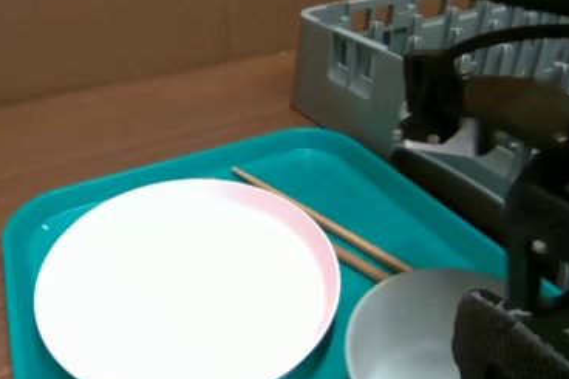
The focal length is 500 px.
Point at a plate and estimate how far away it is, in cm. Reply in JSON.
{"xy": [186, 294], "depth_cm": 31.5}
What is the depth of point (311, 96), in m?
0.520
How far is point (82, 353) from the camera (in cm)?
26.9
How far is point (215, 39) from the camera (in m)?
0.659
